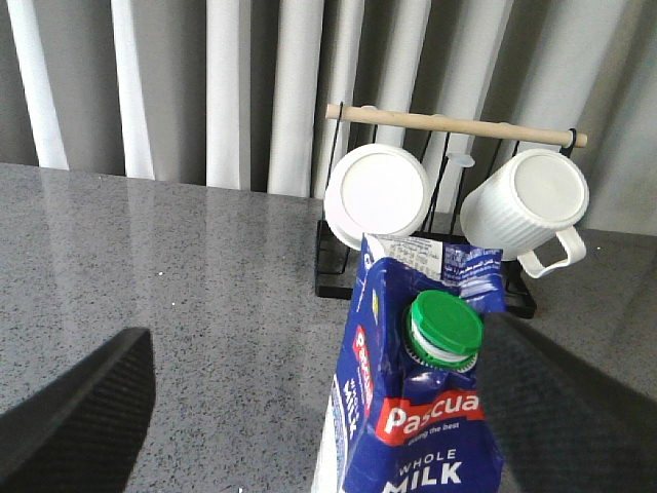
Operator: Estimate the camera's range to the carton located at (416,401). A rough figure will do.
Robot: 19 cm.
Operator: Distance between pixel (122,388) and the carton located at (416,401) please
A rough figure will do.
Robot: 12 cm.
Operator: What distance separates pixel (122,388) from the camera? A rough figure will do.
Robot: 10 cm.
